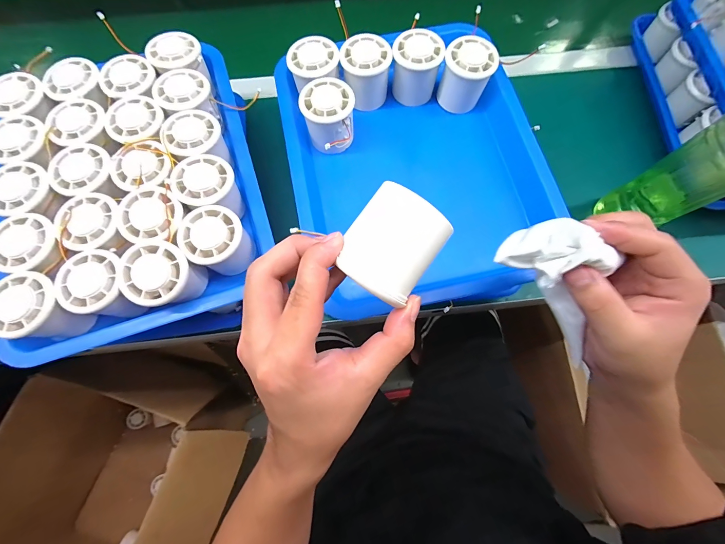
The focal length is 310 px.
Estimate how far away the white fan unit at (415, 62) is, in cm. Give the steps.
Edges: (417, 28), (417, 106)
Real size ~ 9.1 cm
Apparent size = 106 - 28 = 78 px
Depth = focal length * real size / apparent size = 310 * 9.1 / 78 = 36.2 cm
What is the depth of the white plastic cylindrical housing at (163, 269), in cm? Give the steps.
Edges: (118, 273), (208, 273)
Real size ~ 8.2 cm
Apparent size = 208 - 118 = 90 px
Depth = focal length * real size / apparent size = 310 * 8.2 / 90 = 28.2 cm
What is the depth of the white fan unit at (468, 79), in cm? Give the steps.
Edges: (485, 38), (442, 108)
Real size ~ 9.4 cm
Apparent size = sqrt((485 - 442)**2 + (108 - 38)**2) = 82 px
Depth = focal length * real size / apparent size = 310 * 9.4 / 82 = 35.5 cm
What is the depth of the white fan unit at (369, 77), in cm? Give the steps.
Edges: (366, 33), (366, 111)
Real size ~ 9.1 cm
Apparent size = 111 - 33 = 78 px
Depth = focal length * real size / apparent size = 310 * 9.1 / 78 = 36.2 cm
